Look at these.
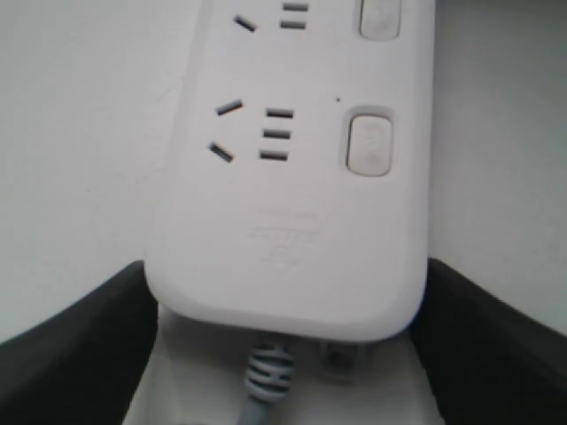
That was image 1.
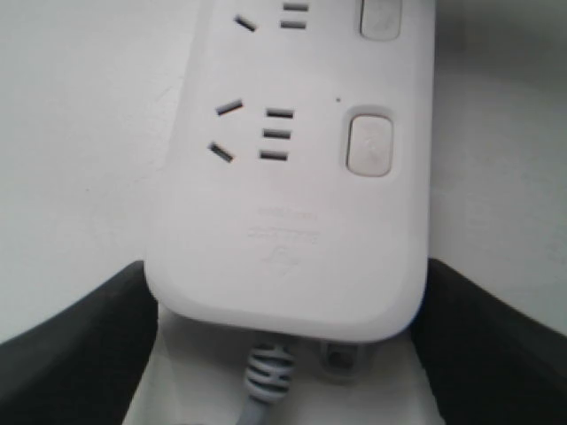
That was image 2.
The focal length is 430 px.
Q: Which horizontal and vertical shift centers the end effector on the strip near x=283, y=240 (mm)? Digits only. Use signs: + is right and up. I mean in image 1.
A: -1, 28
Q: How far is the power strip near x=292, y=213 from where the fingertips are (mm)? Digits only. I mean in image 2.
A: 32
